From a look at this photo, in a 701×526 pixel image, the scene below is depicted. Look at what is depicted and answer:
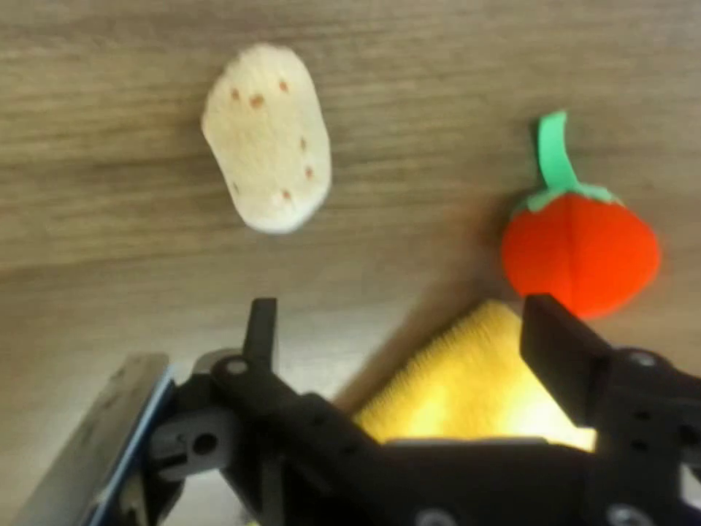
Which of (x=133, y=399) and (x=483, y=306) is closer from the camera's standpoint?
(x=133, y=399)

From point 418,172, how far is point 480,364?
8.9cm

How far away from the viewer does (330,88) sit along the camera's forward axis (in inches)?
7.47

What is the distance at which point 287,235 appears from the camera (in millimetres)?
209

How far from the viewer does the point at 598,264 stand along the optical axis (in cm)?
20.4

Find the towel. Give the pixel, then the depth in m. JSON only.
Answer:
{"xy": [460, 380], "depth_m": 0.239}

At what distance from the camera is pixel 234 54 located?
0.18 metres

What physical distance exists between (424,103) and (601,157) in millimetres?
85

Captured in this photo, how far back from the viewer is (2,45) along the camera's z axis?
0.16 metres

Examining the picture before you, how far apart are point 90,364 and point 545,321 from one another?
0.17 m

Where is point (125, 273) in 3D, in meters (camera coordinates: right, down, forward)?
(-0.086, 0.004, 0.200)

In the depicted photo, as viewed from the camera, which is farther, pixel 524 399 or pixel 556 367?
pixel 524 399

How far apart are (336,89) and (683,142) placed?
154 mm

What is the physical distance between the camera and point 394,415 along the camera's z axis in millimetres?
243

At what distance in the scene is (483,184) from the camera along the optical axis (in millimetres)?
222

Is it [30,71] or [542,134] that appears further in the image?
[542,134]

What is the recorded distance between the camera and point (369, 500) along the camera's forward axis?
0.242ft

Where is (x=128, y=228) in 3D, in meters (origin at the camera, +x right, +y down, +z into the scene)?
(-0.082, -0.013, 0.193)
